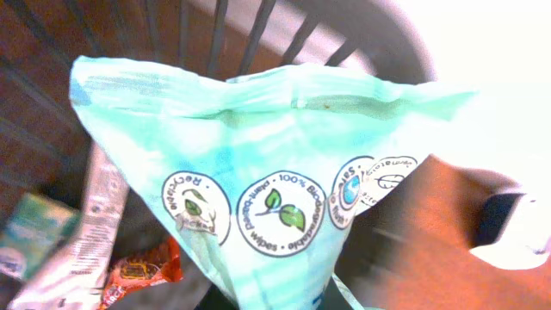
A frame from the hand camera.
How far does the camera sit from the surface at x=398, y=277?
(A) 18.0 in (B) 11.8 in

(A) 18.0 in

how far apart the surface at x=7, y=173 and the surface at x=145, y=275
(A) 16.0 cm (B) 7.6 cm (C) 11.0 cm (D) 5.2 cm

(A) 16.0 cm

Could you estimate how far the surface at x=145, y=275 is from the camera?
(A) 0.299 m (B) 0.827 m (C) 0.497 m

(A) 0.299 m

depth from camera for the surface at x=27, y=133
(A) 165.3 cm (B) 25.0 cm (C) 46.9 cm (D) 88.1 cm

(B) 25.0 cm

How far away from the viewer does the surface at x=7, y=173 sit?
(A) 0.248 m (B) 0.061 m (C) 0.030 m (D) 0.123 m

(A) 0.248 m

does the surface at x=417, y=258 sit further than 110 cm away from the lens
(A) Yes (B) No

(B) No

